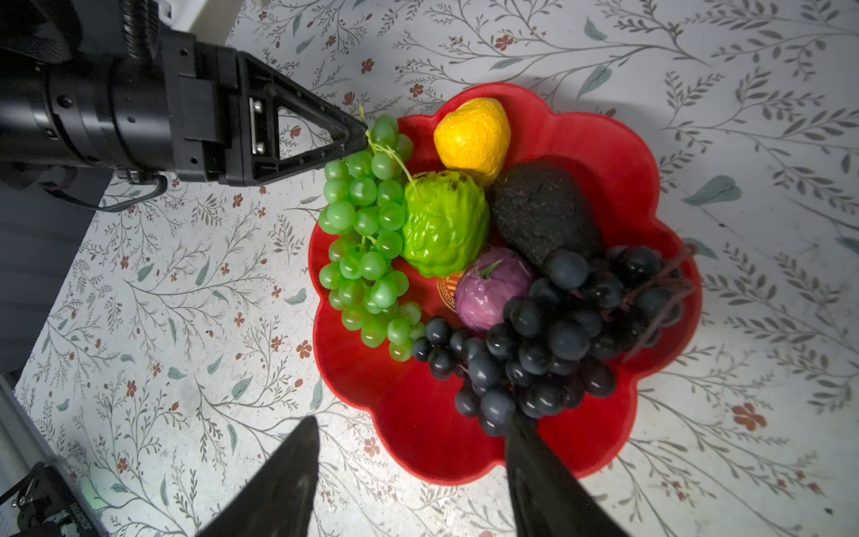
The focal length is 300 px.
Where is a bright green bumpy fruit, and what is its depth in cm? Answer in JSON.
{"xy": [445, 228], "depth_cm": 19.3}
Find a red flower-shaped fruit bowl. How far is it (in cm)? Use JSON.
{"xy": [440, 444], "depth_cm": 20.5}
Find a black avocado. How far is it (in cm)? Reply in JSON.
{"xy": [538, 204], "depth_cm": 19.0}
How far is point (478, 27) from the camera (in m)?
0.294
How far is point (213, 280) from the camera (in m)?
0.353
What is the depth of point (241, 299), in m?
0.331
